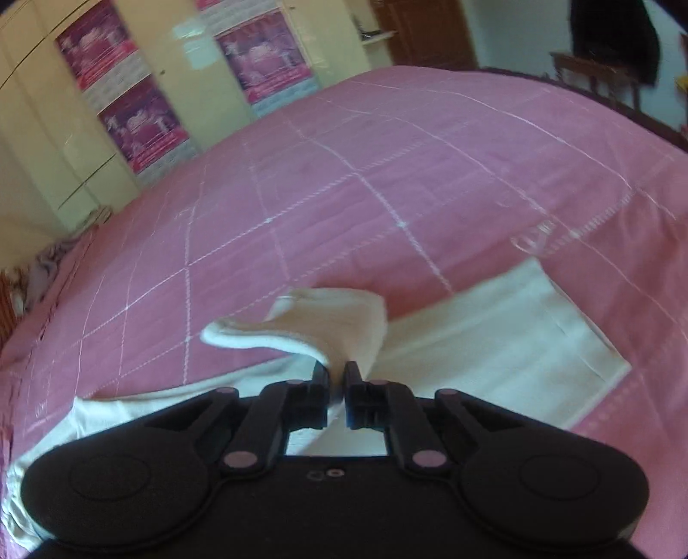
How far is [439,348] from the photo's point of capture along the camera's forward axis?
0.234 meters

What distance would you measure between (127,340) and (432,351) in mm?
450

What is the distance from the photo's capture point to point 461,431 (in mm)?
68

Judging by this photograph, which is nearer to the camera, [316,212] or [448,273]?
[448,273]

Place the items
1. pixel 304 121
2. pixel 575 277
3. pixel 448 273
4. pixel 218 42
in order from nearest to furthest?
pixel 575 277 < pixel 448 273 < pixel 304 121 < pixel 218 42

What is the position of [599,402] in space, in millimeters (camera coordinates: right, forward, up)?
(180, 155, -75)

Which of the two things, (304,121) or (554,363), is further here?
(304,121)

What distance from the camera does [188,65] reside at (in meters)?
1.232

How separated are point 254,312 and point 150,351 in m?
0.181

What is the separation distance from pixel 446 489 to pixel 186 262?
0.519 meters

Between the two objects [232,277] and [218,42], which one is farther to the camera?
[218,42]

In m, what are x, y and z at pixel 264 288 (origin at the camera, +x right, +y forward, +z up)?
(-0.087, 0.379, 0.006)

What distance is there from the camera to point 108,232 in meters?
0.987

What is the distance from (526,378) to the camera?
0.624 ft

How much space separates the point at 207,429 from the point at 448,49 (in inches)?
115.77

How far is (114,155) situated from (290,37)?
46.21 inches

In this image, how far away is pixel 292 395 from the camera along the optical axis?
9.5cm

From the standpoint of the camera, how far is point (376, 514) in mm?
44

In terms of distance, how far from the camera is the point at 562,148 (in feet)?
1.106

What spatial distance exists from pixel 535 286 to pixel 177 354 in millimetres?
399

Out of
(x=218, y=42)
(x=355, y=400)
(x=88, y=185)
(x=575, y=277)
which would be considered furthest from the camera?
(x=88, y=185)

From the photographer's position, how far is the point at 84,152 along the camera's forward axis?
1263mm

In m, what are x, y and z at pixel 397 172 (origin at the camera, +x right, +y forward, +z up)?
(0.086, 0.432, 0.172)
